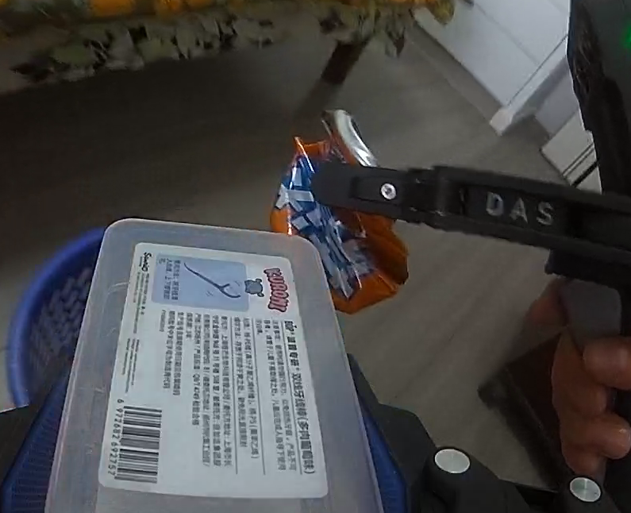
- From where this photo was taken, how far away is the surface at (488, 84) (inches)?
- roughly 64.2 in
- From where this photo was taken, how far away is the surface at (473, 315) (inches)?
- roughly 39.3 in
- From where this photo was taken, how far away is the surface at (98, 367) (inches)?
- roughly 3.4 in
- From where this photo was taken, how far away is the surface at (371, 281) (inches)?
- roughly 8.5 in
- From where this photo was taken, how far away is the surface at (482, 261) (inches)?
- roughly 44.5 in
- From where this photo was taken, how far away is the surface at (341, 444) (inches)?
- roughly 3.6 in
